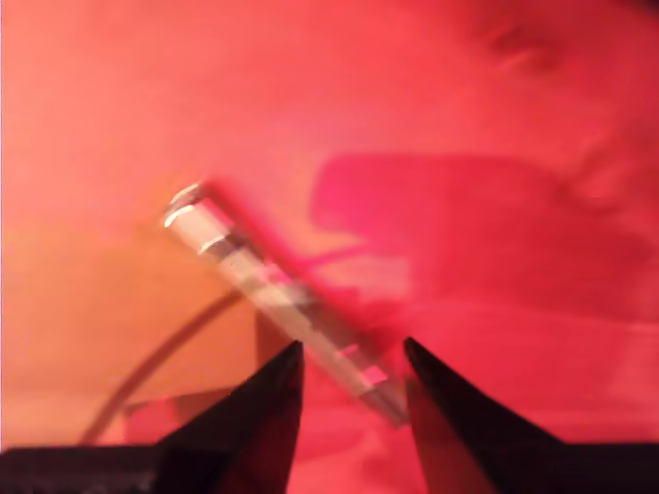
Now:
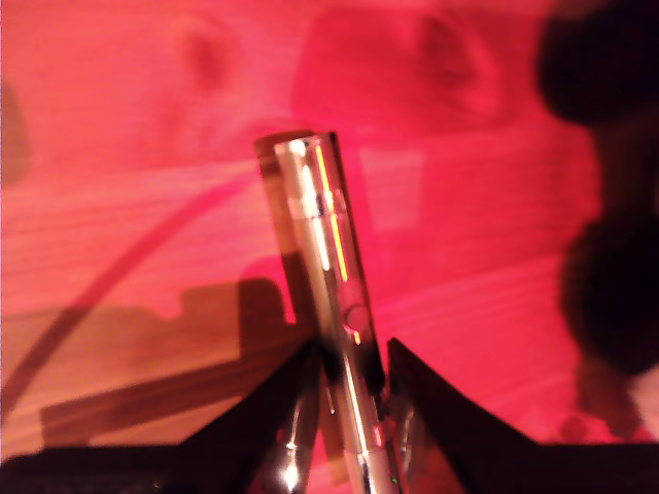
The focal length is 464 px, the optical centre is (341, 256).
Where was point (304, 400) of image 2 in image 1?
on the gripper
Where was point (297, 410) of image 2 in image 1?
on the gripper
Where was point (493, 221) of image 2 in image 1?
out of view
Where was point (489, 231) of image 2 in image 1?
out of view
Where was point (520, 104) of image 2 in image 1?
out of view
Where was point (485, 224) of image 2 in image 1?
out of view
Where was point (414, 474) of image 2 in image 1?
on the gripper
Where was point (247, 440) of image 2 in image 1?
on the gripper
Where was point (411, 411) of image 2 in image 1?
on the gripper
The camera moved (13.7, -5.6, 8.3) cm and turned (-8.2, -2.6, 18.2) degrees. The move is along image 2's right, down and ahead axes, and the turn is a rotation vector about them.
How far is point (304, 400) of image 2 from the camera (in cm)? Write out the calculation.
Same point in image 1: it moves with the camera, so can't triangulate
Depth by eye ≈ 10.5 cm
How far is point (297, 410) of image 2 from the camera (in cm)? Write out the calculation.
Same point in image 1: it moves with the camera, so can't triangulate
Depth by eye ≈ 9.9 cm
